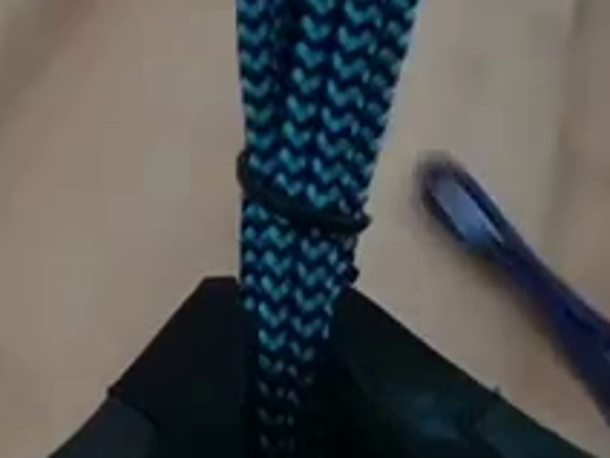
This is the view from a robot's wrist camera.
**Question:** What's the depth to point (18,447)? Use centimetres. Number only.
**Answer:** 31.1

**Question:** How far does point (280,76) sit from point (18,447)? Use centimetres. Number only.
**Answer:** 26.3

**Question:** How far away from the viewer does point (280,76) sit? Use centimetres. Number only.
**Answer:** 8.2

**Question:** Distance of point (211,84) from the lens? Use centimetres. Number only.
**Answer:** 43.9

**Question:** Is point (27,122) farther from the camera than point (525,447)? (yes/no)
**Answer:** yes

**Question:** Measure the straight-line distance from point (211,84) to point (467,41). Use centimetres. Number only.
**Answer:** 17.0

